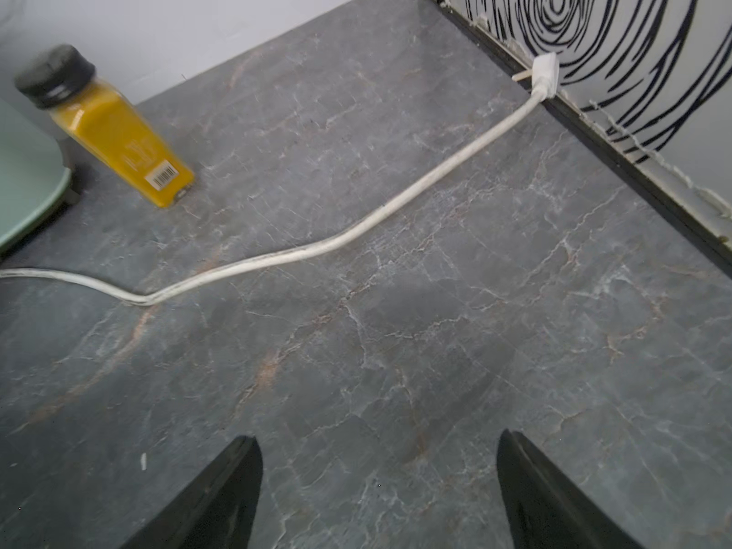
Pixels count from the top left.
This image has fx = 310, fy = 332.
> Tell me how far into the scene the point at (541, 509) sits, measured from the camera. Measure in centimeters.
Somewhere near 7.0 centimeters.
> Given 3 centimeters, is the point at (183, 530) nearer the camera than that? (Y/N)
N
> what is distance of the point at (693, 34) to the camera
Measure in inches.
6.9 inches or so.
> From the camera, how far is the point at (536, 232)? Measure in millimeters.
That's 189 millimeters.
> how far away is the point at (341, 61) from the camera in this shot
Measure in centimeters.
The point at (341, 61) sits about 32.1 centimeters away.
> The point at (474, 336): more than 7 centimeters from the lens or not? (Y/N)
Y
